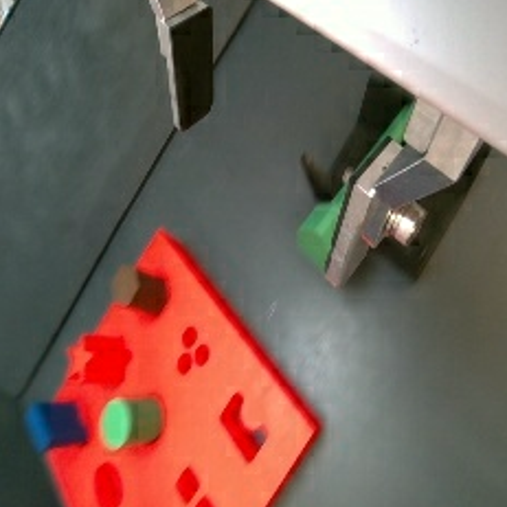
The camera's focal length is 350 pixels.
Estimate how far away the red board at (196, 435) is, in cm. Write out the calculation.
Real size ≈ 21.5 cm
Edges: (75, 345), (273, 493)
Apparent size = √((273 - 75)² + (493 - 345)²) = 247 px
Distance from the camera = focal length × real size / apparent size = 350 × 21.5 / 247 = 30.5 cm
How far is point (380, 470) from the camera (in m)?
0.30
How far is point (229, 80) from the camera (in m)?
0.46
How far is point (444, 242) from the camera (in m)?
0.32
